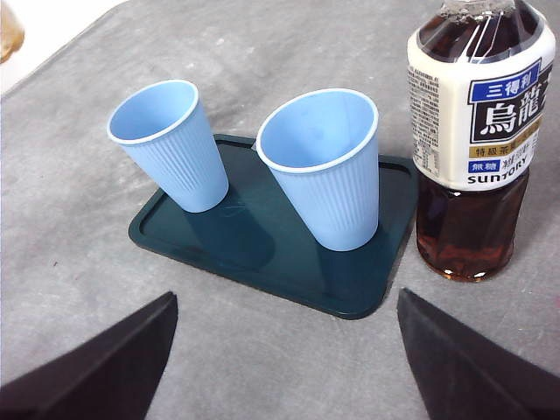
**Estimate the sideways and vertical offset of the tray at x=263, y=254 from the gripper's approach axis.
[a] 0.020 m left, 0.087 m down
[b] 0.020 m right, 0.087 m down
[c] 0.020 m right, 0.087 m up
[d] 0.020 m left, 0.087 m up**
[a] 0.020 m left, 0.087 m down

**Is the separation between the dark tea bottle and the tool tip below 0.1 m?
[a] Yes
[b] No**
[b] No

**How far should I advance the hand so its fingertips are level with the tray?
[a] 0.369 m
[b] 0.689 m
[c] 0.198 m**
[c] 0.198 m

